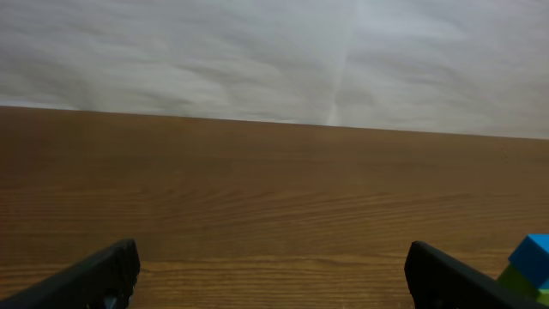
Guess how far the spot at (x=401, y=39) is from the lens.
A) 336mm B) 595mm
B

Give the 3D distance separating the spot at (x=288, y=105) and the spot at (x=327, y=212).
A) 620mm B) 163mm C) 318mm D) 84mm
C

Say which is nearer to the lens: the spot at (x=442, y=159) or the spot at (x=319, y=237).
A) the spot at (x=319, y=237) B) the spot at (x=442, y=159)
A

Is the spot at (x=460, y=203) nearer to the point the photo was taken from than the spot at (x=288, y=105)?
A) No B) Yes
B

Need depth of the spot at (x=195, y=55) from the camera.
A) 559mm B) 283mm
A

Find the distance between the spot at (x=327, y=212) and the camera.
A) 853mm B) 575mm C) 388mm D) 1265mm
C

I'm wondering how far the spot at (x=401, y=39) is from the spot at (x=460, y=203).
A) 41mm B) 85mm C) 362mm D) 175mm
C

